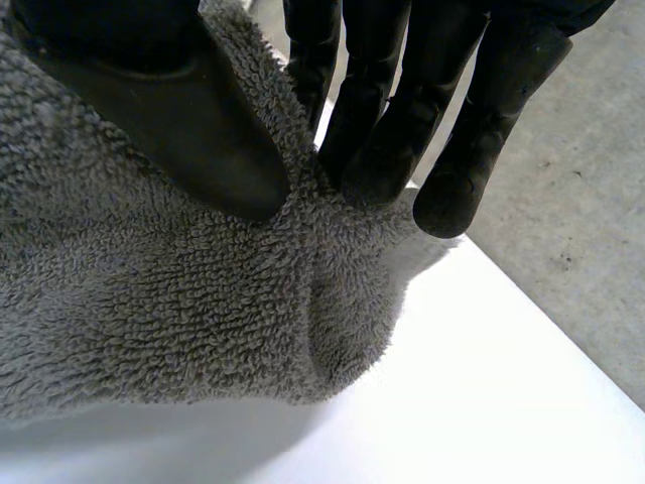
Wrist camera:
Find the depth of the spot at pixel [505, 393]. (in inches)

Approximately 16.7 in

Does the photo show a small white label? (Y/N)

N

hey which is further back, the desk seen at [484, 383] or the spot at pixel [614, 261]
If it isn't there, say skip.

The spot at pixel [614, 261]

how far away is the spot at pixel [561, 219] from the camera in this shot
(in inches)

Approximately 21.3 in

